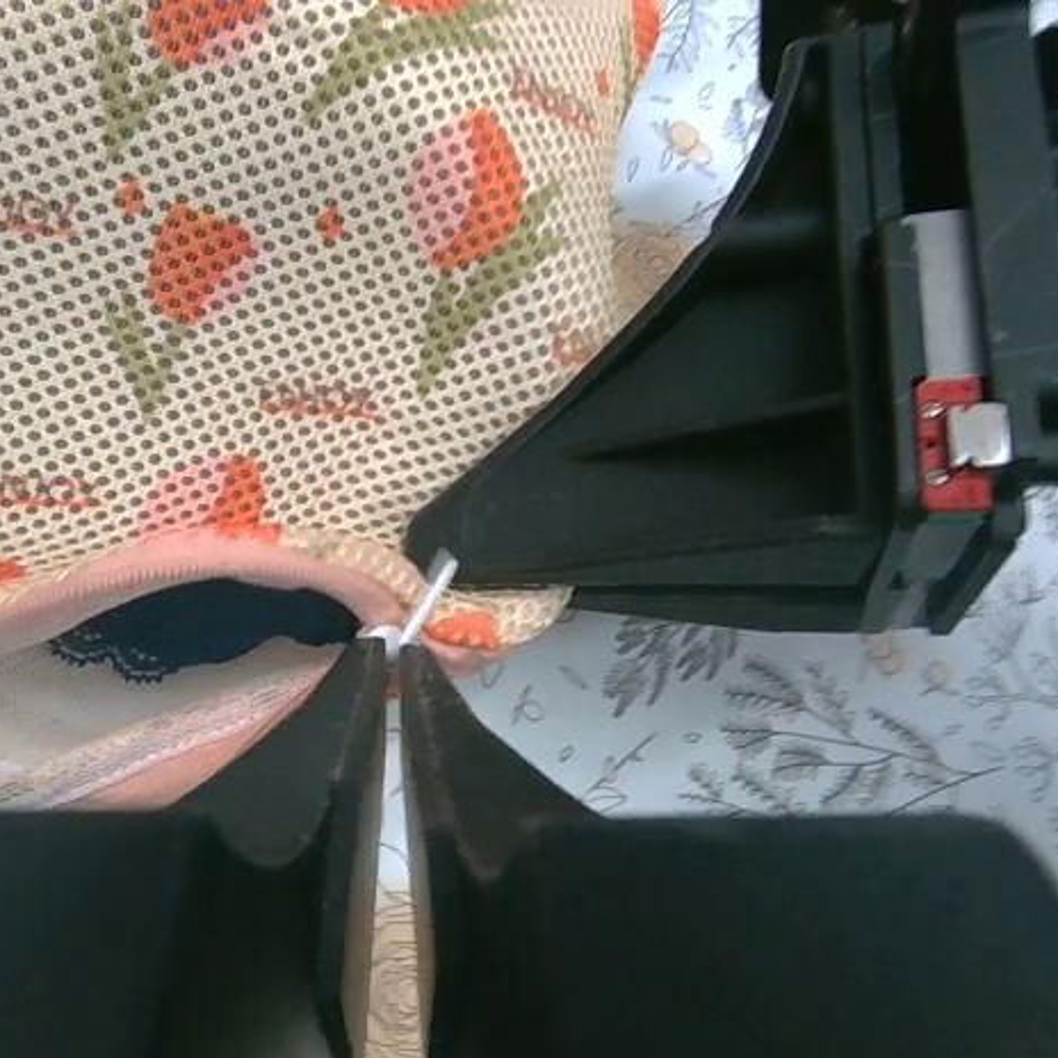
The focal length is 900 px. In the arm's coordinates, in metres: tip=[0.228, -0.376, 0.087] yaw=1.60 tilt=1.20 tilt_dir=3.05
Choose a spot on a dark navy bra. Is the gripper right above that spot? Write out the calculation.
Dark navy bra: at (178, 621)
Spot straight below the gripper: (390, 663)
Offset right in the image ~ -0.034 m
Offset up in the image ~ 0.013 m
Image right, in the arm's axes = (cos(yaw), sin(yaw)) = (cos(1.60), sin(1.60)) = (-0.029, 1.000)
Image up, in the arm's axes = (-sin(yaw), cos(yaw)) = (-1.000, -0.029)
Move = offset right * image right + offset up * image up = -0.034 * (-0.029, 1.000) + 0.013 * (-1.000, -0.029) = (-0.012, -0.034) m
Target = tip + move = (0.228, -0.376) + (-0.012, -0.034) = (0.216, -0.410) m
Distance to move = sqrt((-0.012)**2 + (-0.034)**2) = 0.036 m
Lined up (within 0.02 m)? 0.036 >= 0.02, so no
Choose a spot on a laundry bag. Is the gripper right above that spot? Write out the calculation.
Laundry bag: at (144, 297)
Spot straight below the gripper: (390, 663)
Offset right in the image ~ -0.045 m
Offset up in the image ~ 0.068 m
Image right, in the arm's axes = (cos(yaw), sin(yaw)) = (cos(1.60), sin(1.60)) = (-0.029, 1.000)
Image up, in the arm's axes = (-sin(yaw), cos(yaw)) = (-1.000, -0.029)
Move = offset right * image right + offset up * image up = -0.045 * (-0.029, 1.000) + 0.068 * (-1.000, -0.029) = (-0.067, -0.047) m
Target = tip + move = (0.228, -0.376) + (-0.067, -0.047) = (0.161, -0.423) m
Distance to move = sqrt((-0.067)**2 + (-0.047)**2) = 0.082 m
Lined up (within 0.02 m)? 0.082 >= 0.02, so no
